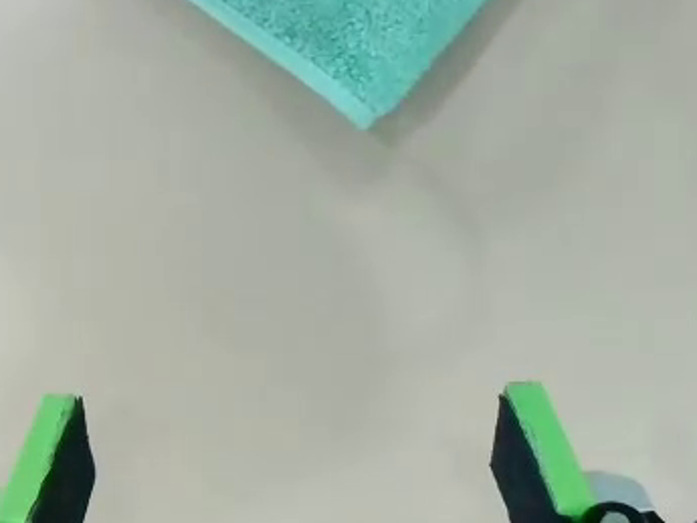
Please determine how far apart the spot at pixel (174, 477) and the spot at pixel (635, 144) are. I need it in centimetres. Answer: 24.4
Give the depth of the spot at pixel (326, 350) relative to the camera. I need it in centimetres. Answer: 30.1
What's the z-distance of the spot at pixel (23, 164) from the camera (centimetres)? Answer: 29.1
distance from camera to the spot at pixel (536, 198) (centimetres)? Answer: 28.9
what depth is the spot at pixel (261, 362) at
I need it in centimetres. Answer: 30.3
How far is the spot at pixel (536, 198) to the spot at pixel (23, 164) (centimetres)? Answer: 21.6
